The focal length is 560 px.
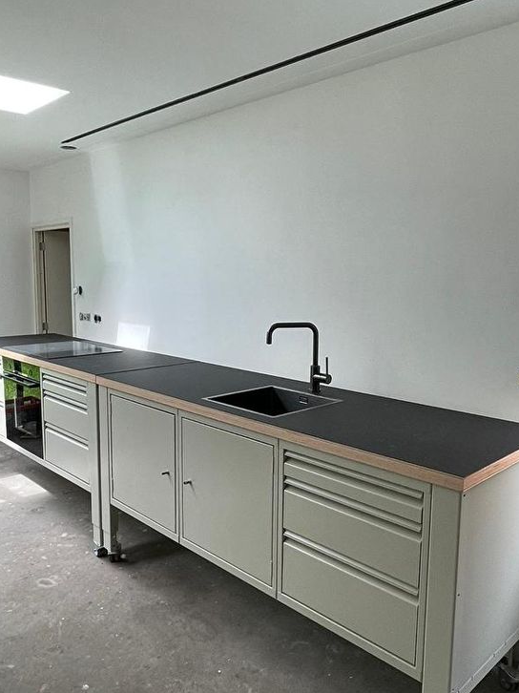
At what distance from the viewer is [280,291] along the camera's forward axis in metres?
3.11

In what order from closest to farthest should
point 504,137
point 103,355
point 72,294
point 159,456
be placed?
1. point 504,137
2. point 159,456
3. point 103,355
4. point 72,294

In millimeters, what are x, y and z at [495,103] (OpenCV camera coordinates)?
(919, -946, 2190)

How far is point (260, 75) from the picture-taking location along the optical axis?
9.06 ft

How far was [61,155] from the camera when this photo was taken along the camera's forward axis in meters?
4.68

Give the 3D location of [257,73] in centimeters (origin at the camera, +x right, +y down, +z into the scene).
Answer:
(-1, -133, 274)

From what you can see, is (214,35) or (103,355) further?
(103,355)

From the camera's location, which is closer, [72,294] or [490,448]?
[490,448]

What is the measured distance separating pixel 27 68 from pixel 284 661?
288cm

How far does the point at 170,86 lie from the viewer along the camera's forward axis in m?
2.94

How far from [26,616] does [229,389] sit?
53.4 inches

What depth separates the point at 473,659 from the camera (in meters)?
1.75

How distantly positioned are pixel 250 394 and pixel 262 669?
46.7 inches

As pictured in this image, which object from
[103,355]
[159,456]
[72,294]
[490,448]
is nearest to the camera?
[490,448]

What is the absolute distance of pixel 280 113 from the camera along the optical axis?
9.96ft

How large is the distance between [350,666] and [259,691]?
39cm

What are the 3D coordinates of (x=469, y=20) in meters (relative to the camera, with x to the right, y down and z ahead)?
(0.79, -1.22, 2.11)

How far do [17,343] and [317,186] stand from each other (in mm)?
2708

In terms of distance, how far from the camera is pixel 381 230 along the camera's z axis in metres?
2.61

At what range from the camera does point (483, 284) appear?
226cm

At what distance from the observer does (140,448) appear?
9.13ft

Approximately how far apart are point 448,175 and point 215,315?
5.53ft

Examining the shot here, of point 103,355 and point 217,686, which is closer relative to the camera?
point 217,686
